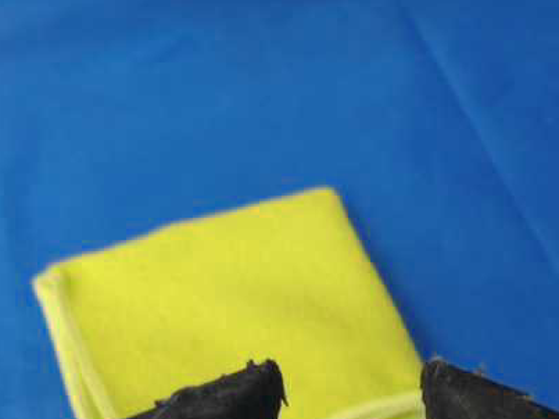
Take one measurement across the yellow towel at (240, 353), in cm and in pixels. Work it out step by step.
Physical size: about 15.1 cm
Edges: (73, 409), (391, 303)
Size in the image = sqrt((391 - 73)^2 + (409 - 303)^2) = 335 px
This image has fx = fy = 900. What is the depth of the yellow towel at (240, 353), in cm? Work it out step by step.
Distance from the camera = focal length * physical size / size in the image = 900 * 15.1 / 335 = 40.6 cm
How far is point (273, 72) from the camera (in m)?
0.53
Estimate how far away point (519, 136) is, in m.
0.50
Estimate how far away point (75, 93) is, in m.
0.52
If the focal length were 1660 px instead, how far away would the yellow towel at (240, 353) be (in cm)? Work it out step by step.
Distance from the camera = focal length * physical size / size in the image = 1660 * 15.1 / 335 = 74.8 cm
